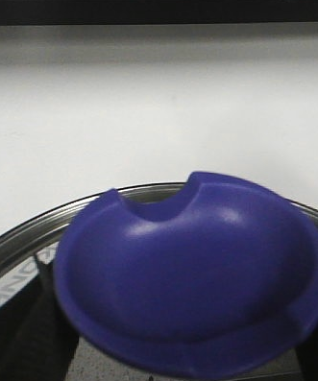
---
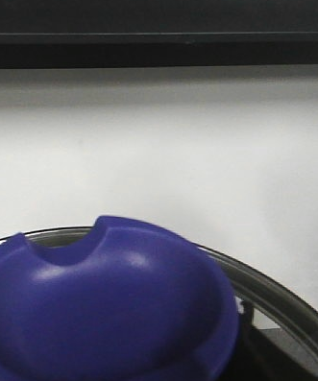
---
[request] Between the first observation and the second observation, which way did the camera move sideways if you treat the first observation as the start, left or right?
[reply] right
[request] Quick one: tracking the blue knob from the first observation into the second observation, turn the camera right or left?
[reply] left
